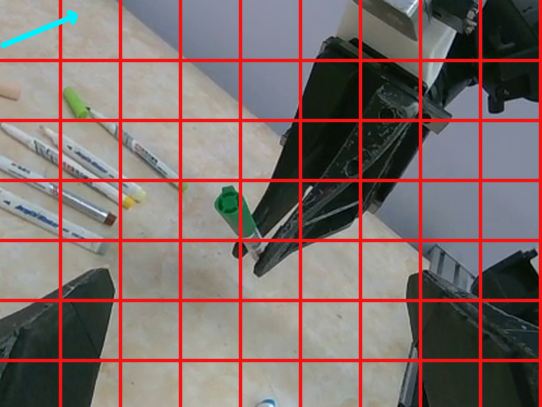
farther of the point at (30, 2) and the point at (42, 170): The point at (30, 2).
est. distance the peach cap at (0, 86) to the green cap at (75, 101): 7.2 cm.
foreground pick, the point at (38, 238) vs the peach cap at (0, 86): The point at (38, 238).
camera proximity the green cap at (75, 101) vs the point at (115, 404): The point at (115, 404).
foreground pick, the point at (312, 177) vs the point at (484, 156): The point at (312, 177).
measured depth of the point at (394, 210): 81.7 cm.
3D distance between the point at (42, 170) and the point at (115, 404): 21.3 cm.
